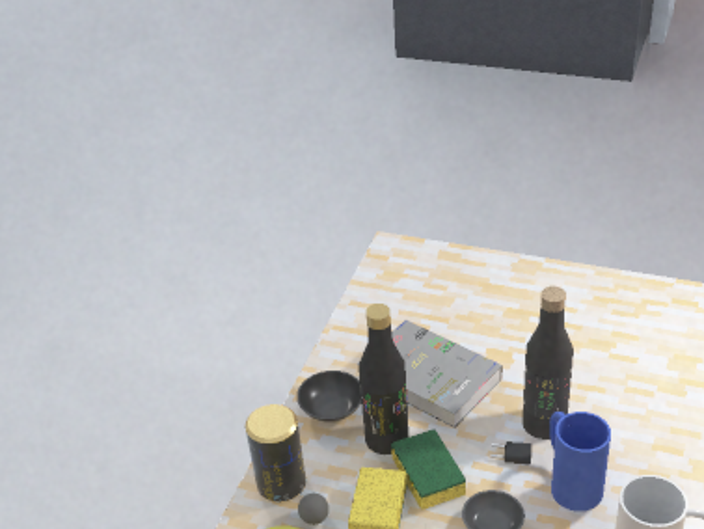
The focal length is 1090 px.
How far is the bottle @ (382, 384) from where the picture was taken? Answer: 137 cm.
Distance to pixel (241, 304) exceeds distance to the mug @ (658, 509) by how much? Answer: 155 cm.
Relative to the camera, is pixel (164, 447) farther off than pixel (602, 369)? Answer: Yep.
what is distance between the mug @ (658, 509) and the bottle @ (382, 384) Answer: 37 cm.
Pixel (371, 362): more than 330 cm from the lens or not? Answer: Nope.
What's the z-distance of pixel (561, 505) from the camera? Answer: 137 cm.
What's the z-distance of pixel (686, 442) from the camera? Answer: 144 cm.
What's the distance from my viewpoint to pixel (555, 395)? Answer: 140 cm.
